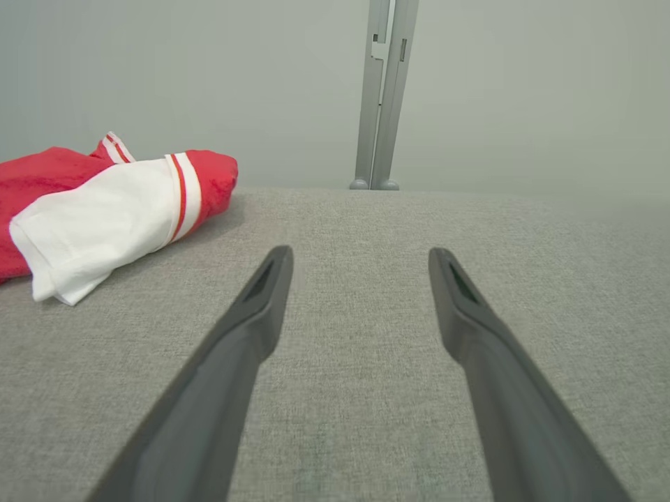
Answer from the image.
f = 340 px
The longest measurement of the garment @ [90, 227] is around 15.7 cm.
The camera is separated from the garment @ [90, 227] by 23.4 cm.
